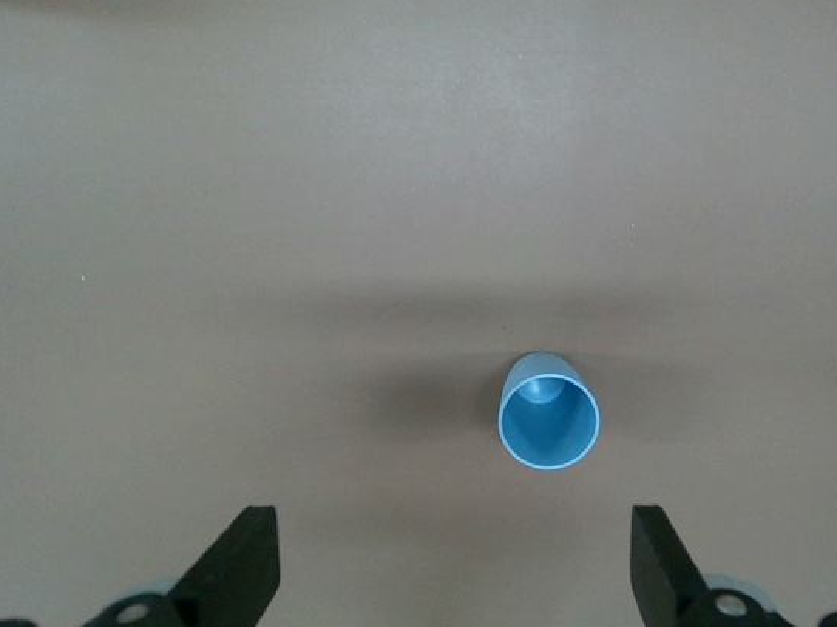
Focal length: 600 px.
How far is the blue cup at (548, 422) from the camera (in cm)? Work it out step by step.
Real size ~ 9.7 cm
Endpoints: (541, 467), (560, 356)
Size in the image = sqrt((560 - 541)**2 + (467 - 356)**2) = 113 px
Depth = focal length * real size / size in the image = 600 * 9.7 / 113 = 51.5 cm
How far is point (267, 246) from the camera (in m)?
0.536
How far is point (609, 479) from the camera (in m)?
0.592
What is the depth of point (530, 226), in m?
0.536
